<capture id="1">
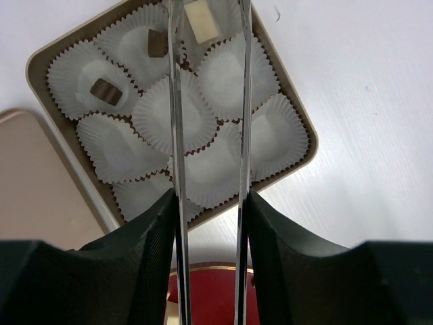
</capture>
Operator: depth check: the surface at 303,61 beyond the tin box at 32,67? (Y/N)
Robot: Y
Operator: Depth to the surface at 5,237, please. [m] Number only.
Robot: 0.274
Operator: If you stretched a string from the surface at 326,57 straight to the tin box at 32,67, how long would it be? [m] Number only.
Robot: 0.264
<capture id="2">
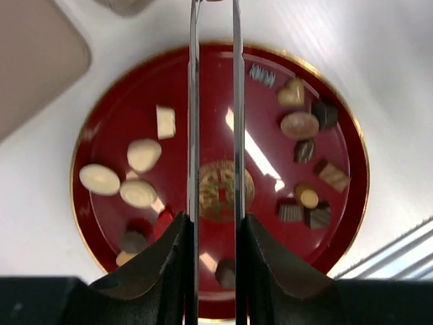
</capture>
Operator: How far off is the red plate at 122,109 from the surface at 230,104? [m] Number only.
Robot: 0.106
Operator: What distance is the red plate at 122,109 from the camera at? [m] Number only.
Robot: 0.327
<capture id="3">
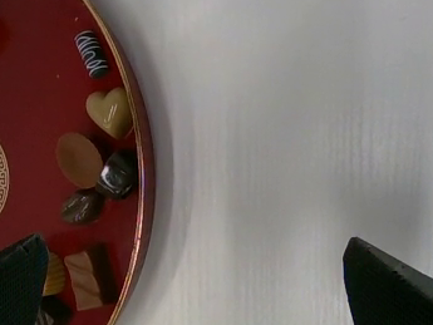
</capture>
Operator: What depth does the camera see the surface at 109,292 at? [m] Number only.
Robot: 0.271
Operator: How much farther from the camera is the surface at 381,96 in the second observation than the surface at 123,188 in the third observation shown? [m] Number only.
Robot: 0.082
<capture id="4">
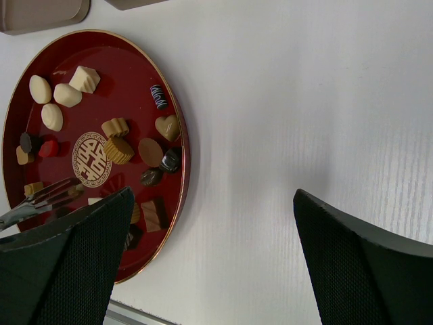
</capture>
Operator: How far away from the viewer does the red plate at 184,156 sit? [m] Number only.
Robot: 0.252
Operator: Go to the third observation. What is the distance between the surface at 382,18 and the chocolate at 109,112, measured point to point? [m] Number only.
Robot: 0.143
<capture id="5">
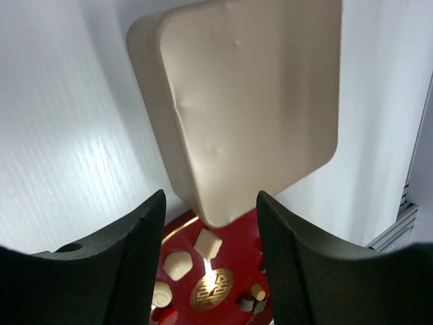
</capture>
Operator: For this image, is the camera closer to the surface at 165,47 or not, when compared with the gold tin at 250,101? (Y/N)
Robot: Y
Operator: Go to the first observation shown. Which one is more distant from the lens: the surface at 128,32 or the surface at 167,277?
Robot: surface at 128,32
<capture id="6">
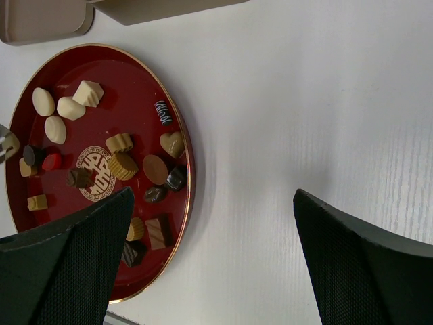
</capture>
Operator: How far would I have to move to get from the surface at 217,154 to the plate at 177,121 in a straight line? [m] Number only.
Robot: 0.054
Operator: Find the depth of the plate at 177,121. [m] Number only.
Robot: 0.277
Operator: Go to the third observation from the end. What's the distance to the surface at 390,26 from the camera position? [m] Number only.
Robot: 0.206
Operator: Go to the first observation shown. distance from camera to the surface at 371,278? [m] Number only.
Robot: 0.033
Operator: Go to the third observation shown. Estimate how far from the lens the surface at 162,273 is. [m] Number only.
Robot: 0.271
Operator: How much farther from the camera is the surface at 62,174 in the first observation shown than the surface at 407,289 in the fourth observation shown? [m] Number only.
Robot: 0.207
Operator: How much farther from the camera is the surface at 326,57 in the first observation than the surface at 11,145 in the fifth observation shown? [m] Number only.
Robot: 0.067
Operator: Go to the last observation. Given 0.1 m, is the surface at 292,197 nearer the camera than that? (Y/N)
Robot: N
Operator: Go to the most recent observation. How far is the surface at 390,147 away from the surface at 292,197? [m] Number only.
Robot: 0.087
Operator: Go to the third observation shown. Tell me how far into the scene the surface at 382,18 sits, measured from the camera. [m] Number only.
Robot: 0.224
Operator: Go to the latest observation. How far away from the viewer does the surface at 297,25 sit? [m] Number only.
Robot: 0.233
